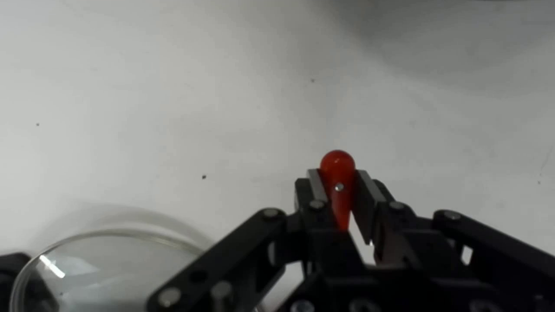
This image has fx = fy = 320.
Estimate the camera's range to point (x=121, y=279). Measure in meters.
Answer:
0.30
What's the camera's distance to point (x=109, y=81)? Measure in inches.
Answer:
9
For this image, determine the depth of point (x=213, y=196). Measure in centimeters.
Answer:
26
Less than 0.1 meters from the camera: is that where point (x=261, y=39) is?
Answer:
No.
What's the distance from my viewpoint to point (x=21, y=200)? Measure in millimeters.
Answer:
286
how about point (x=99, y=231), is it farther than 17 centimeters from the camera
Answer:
Yes.
